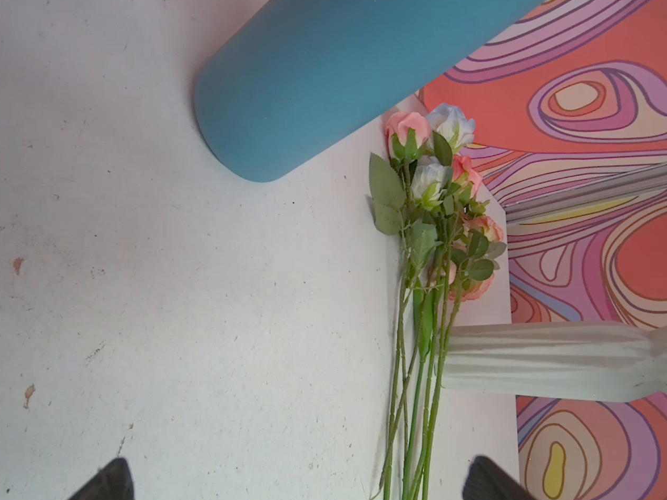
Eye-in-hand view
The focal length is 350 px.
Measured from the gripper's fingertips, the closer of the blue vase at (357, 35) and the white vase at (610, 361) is the blue vase.
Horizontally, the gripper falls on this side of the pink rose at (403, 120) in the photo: left
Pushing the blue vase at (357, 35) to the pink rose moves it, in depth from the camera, farther
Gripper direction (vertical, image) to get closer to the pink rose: up.
